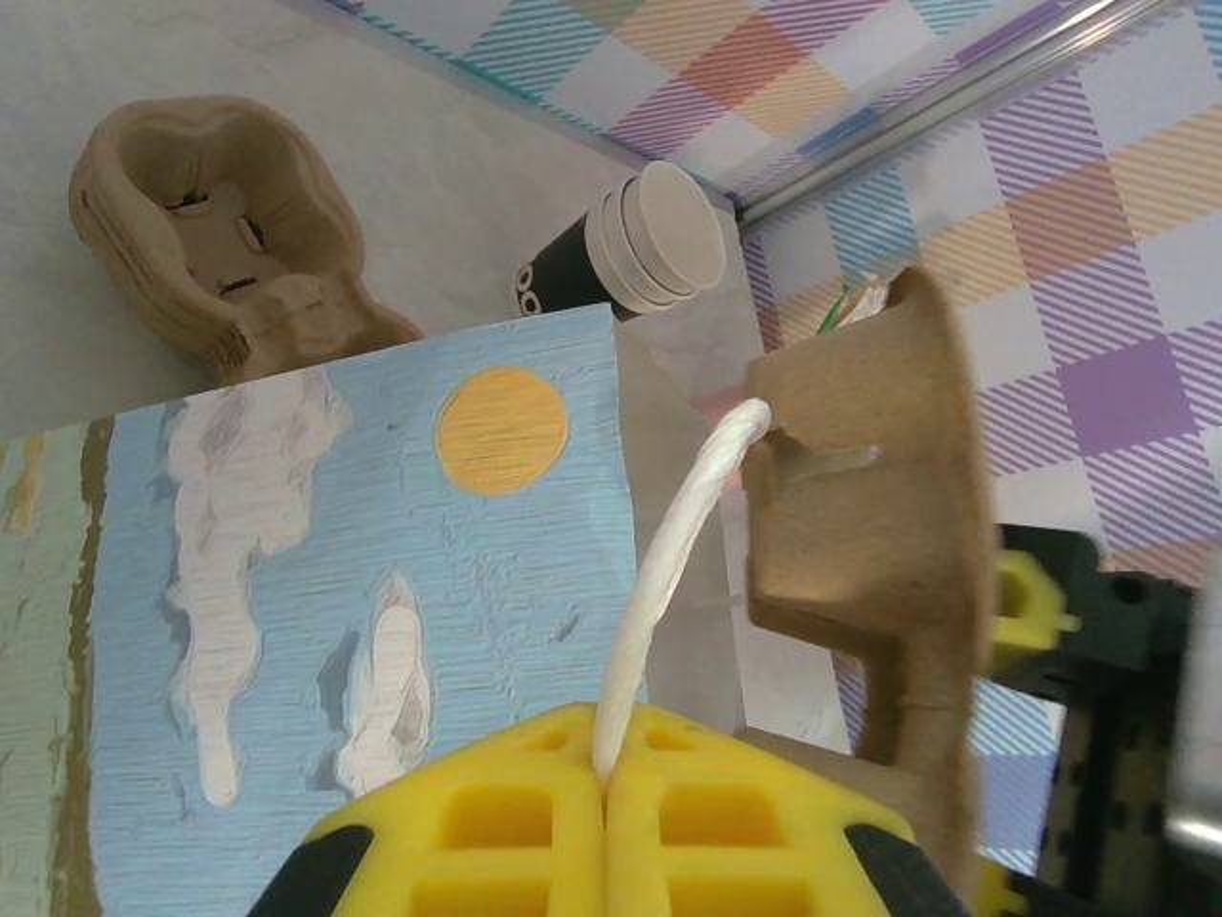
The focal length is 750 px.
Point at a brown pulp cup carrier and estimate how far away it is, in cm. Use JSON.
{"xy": [222, 228], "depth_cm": 36.8}
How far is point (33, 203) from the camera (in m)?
0.346
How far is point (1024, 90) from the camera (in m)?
0.727
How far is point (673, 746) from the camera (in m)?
0.079
